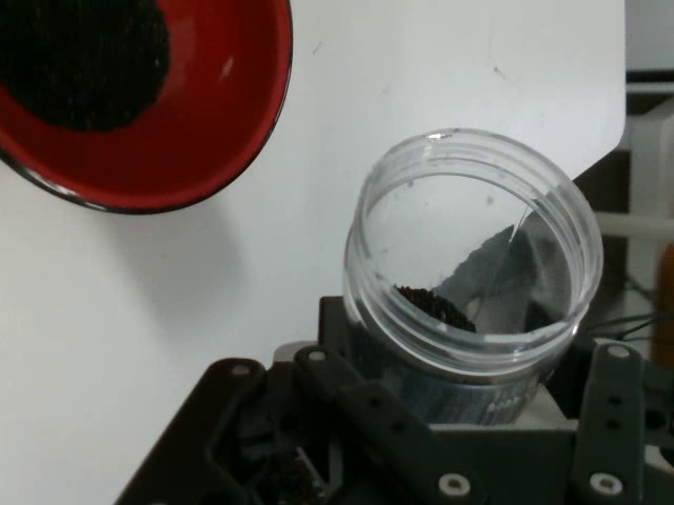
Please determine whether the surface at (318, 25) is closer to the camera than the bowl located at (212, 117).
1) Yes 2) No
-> 2) No
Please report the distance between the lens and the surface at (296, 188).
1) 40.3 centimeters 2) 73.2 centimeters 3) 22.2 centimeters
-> 1) 40.3 centimeters
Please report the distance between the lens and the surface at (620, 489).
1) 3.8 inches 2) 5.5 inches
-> 1) 3.8 inches
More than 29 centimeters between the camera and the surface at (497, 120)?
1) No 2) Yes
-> 2) Yes
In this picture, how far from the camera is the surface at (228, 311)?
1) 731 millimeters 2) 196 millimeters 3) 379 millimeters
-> 3) 379 millimeters
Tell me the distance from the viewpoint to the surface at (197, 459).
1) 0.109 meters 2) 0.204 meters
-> 1) 0.109 meters
